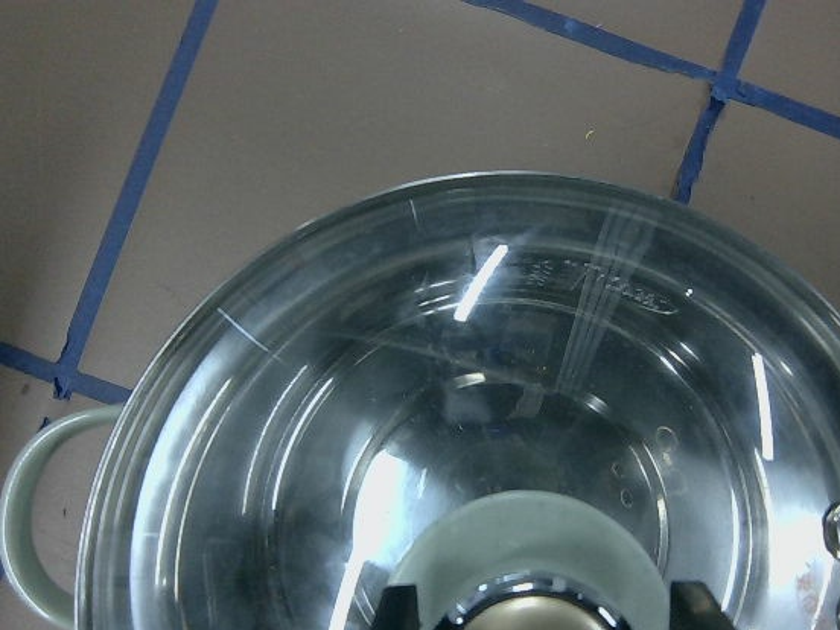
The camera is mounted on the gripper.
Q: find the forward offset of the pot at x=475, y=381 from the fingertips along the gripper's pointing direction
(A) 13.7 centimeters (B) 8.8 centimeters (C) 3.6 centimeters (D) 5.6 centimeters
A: A
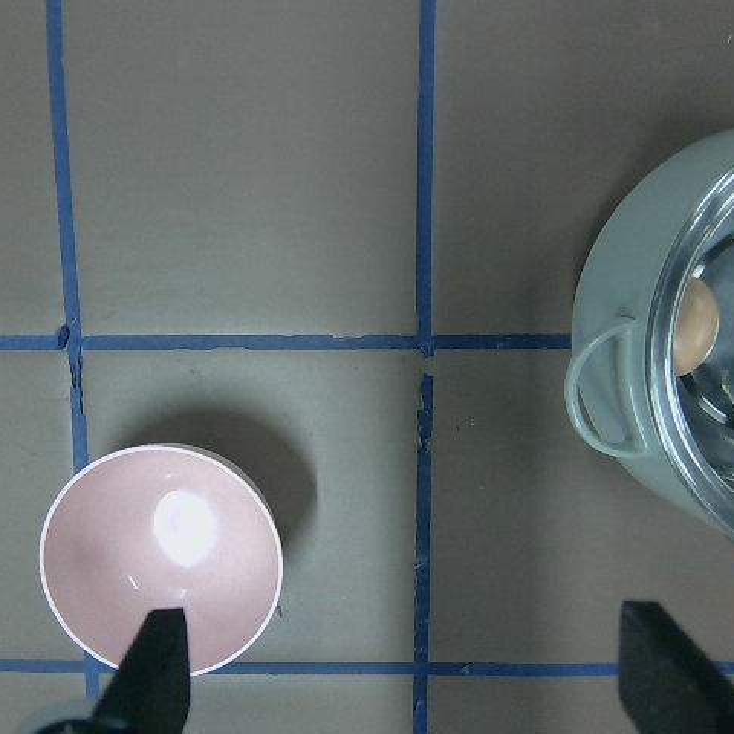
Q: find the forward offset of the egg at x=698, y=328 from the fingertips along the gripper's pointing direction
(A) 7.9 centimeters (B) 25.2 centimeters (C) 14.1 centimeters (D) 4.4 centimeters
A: B
